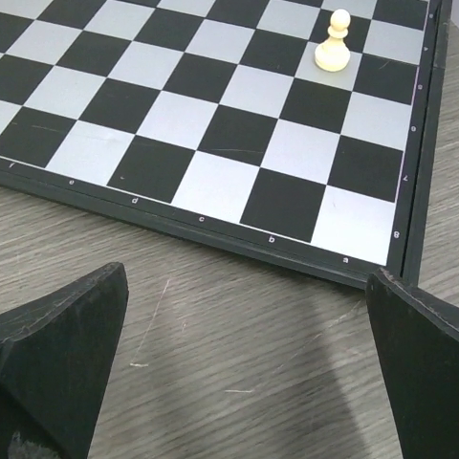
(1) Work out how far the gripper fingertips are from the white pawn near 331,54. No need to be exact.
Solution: 168 mm
